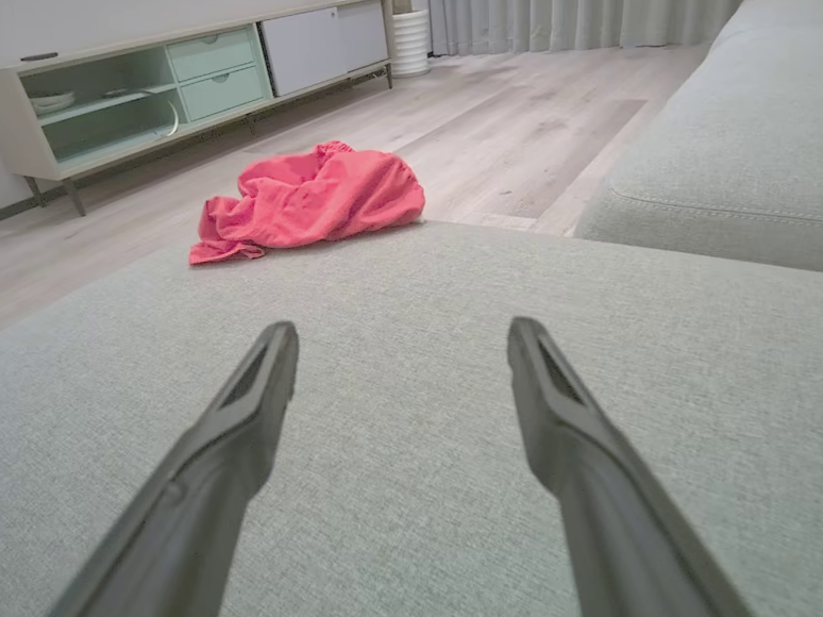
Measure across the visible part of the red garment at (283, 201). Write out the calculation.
True size ~ 20.1 cm
Opposite edges: (200, 221), (412, 172)
Size in pixels = sqrt((412 - 200)**2 + (221 - 172)**2) = 218 px
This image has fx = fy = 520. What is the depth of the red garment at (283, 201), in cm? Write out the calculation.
Distance from the camera = focal length * true size / size in pixels = 520 * 20.1 / 218 = 47.9 cm
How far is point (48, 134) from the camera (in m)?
1.80
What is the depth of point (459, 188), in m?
1.55
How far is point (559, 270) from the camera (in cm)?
35.6
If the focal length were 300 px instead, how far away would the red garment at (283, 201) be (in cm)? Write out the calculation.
Distance from the camera = focal length * true size / size in pixels = 300 * 20.1 / 218 = 27.7 cm
